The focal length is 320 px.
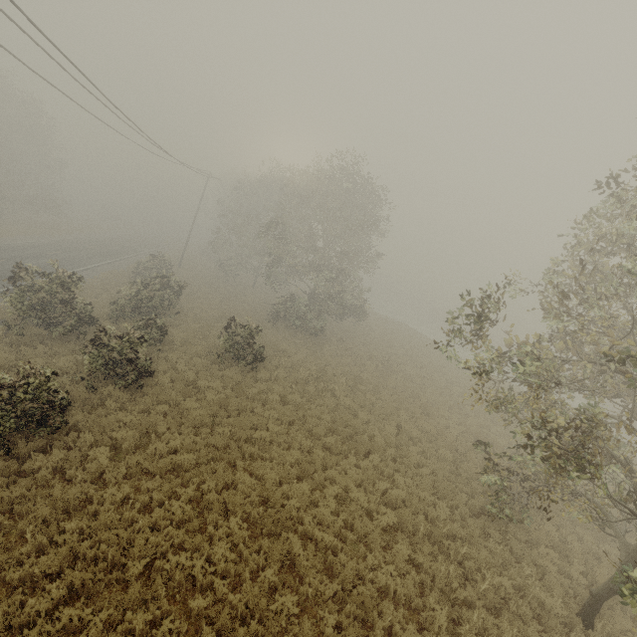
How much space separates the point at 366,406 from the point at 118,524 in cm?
1262

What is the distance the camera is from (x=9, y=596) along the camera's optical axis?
6.23 meters

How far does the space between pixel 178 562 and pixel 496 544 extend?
31.4 ft

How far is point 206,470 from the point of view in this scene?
10.3 meters

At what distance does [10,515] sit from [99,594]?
10.3 feet

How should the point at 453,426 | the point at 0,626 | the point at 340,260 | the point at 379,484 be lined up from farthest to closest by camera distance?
the point at 340,260, the point at 453,426, the point at 379,484, the point at 0,626

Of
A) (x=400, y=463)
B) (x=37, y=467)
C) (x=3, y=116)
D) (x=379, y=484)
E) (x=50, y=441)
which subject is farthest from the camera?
(x=3, y=116)

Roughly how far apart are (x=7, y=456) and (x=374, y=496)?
1103 cm

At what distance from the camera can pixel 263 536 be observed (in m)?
8.83

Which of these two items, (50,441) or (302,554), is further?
(50,441)

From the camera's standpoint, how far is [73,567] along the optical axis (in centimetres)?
698

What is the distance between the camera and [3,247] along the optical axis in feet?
87.9

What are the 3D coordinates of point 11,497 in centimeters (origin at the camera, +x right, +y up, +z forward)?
(-731, -426, 759)

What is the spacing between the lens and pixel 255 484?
10367mm

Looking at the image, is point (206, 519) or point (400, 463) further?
point (400, 463)

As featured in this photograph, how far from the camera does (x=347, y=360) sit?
2333 centimetres

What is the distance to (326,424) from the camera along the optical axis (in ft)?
49.0

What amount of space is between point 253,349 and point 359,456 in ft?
25.3

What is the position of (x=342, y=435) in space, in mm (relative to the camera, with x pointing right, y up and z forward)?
(1098, -5267, 14344)

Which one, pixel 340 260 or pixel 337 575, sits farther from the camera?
pixel 340 260

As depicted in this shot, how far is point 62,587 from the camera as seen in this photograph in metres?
6.29
